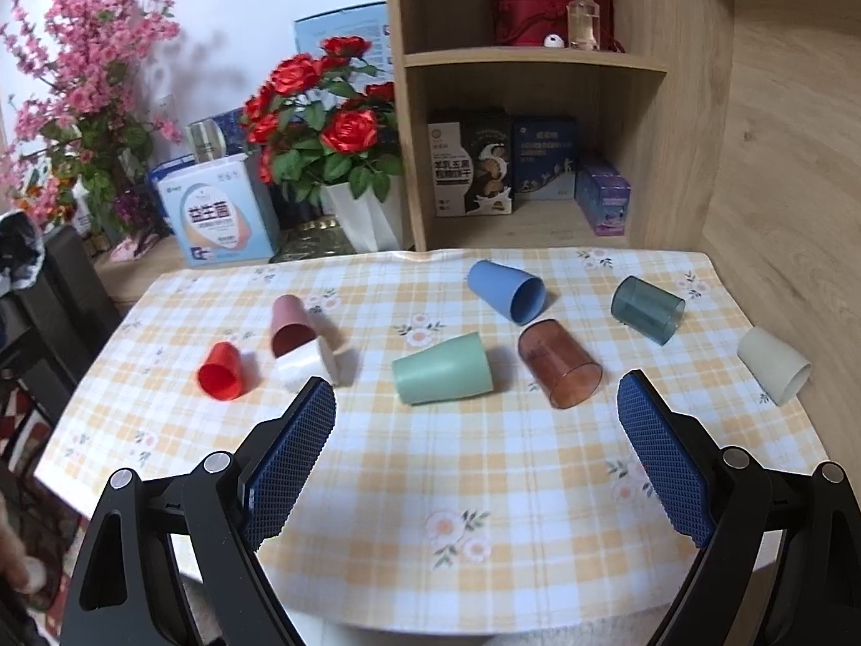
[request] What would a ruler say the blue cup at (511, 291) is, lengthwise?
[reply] roughly 0.120 metres
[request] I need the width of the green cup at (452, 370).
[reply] roughly 0.063 metres
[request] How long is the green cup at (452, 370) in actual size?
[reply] roughly 0.105 metres
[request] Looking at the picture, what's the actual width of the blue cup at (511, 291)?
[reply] roughly 0.065 metres
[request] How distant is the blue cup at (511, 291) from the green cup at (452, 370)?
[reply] roughly 0.146 metres
